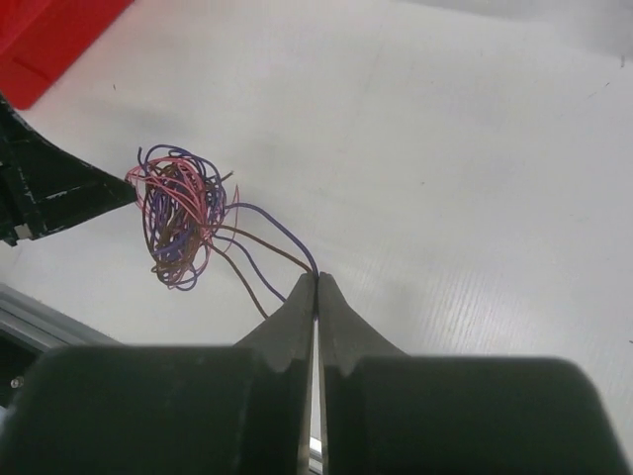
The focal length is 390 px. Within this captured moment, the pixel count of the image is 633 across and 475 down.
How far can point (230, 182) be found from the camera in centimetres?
41.3

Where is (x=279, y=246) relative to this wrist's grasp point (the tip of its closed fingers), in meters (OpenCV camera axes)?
(-0.037, -0.013, 0.241)

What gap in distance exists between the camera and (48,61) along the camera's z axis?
453 mm

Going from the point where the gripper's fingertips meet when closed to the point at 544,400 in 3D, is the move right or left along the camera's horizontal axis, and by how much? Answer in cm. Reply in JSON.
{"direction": "right", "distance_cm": 2.0}

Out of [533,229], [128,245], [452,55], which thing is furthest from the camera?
[128,245]

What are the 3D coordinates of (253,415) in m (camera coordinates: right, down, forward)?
(-0.006, 0.017, 0.037)

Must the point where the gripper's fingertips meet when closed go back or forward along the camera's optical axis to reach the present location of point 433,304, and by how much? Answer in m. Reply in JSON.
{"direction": "forward", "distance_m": 0.200}

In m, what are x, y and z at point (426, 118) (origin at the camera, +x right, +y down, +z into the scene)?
(0.106, -0.121, 0.375)

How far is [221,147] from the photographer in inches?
16.60

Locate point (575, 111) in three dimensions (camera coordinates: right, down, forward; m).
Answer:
(0.233, -0.119, 0.346)

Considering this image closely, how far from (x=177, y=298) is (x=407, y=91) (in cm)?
31.9

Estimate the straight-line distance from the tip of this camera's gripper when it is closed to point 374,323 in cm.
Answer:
22.4

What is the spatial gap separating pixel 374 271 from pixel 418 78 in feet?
0.65

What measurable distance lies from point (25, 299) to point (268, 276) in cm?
30.9

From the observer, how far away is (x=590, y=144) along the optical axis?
33.9 cm

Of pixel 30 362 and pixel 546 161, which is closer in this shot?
pixel 546 161

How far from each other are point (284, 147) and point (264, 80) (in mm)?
84

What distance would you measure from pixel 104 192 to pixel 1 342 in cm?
30.1

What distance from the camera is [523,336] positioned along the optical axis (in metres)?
0.33

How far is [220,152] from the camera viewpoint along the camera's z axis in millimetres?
421

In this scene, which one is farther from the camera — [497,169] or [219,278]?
[219,278]

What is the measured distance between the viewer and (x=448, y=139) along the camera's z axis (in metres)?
0.37

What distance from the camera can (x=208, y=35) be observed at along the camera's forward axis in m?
0.45

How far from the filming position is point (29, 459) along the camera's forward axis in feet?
0.10

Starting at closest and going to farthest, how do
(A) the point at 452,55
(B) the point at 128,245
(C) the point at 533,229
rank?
(C) the point at 533,229 < (A) the point at 452,55 < (B) the point at 128,245

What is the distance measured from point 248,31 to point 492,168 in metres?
0.31

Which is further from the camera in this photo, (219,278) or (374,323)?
(219,278)
